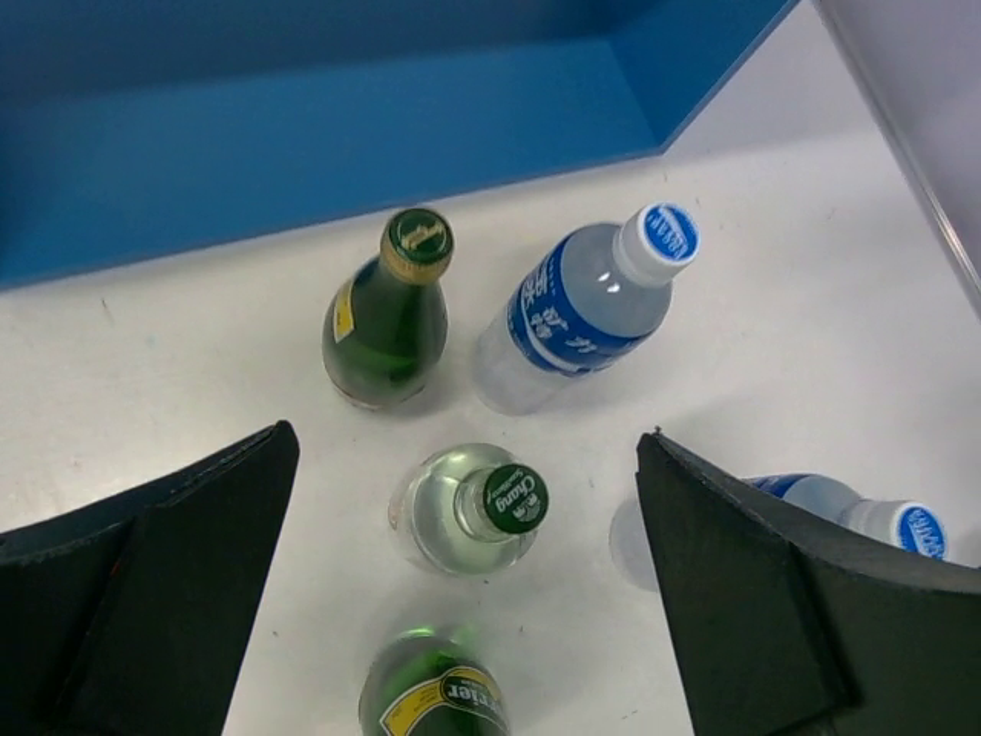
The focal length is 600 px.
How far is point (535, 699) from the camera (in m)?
0.37
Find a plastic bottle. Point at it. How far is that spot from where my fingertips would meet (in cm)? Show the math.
Where the fingertips would meet: at (464, 443), depth ≈ 14.9 cm
Plastic bottle: at (593, 299), depth ≈ 26.5 cm
Forward = object depth − fingertip depth = 26.5 − 14.9 = 11.6 cm
Right of the fingertips ≈ 5.2 cm
Down from the fingertips ≈ -4.9 cm
Distance = √(forward² + right² + down²) = √(11.6² + 5.2² + (-4.9)²) = 13.6 cm
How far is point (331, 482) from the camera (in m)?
0.37
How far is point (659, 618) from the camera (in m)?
0.41
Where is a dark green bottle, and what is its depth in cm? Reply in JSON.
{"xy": [387, 315], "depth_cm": 27.0}
